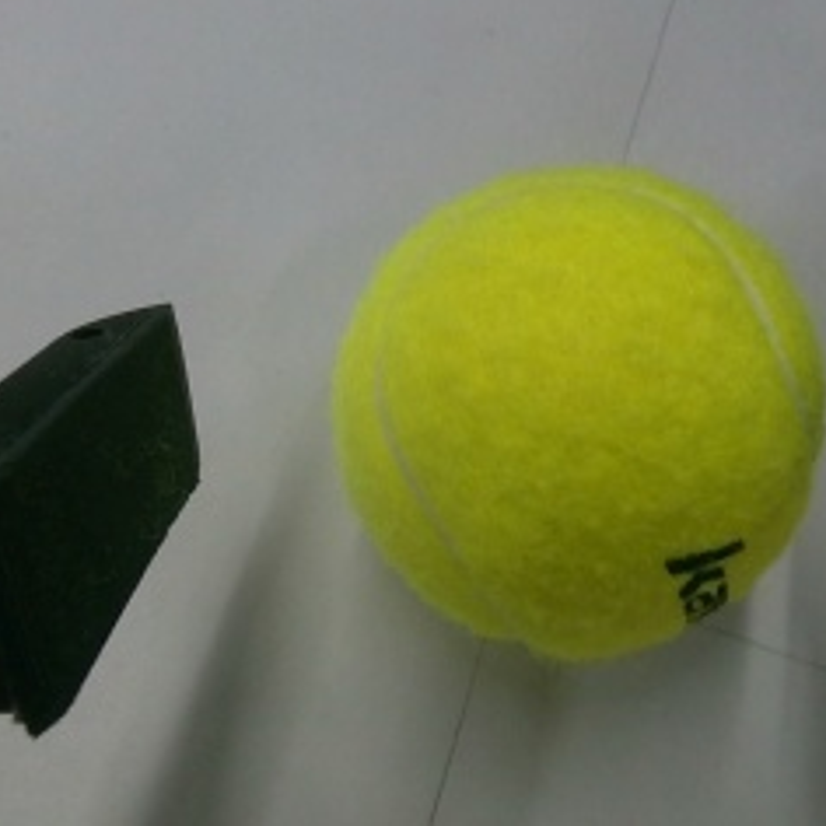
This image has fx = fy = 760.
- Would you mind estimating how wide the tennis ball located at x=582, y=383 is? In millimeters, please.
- 60 mm
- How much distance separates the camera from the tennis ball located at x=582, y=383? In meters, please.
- 0.078 m
